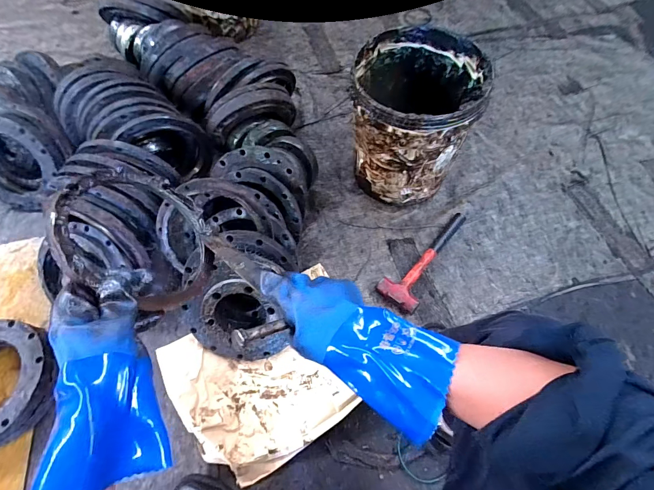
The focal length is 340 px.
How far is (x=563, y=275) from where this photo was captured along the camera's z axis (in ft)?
2.572

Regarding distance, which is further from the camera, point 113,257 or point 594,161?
point 594,161

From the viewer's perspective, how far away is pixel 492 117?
100.3 centimetres

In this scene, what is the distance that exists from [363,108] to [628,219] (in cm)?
69.3

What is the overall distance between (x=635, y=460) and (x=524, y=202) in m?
0.781

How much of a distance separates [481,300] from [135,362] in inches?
28.08

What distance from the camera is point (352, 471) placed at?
65.2 cm

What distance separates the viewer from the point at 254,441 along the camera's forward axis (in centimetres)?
65.3

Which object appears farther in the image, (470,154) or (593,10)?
(593,10)

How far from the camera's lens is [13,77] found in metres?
0.818

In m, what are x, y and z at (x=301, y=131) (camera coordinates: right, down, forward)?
(-0.076, -0.336, 0.999)

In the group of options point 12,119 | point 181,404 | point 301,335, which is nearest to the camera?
point 301,335

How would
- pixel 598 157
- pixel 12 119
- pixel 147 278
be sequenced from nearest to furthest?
pixel 147 278, pixel 12 119, pixel 598 157

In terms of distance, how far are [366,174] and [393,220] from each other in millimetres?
138

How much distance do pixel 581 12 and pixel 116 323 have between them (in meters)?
1.680

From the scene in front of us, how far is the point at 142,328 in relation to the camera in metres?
0.380

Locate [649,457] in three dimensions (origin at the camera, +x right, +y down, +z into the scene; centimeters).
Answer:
(20.2, 13.3, 21.2)

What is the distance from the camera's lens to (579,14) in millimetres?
1206

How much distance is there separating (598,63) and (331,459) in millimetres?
1379

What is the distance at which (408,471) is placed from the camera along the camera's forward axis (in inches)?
25.35

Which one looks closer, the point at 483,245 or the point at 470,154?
the point at 483,245

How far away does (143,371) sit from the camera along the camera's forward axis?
32.7cm

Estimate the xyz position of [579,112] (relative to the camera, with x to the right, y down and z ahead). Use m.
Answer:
(0.740, -0.387, 0.992)
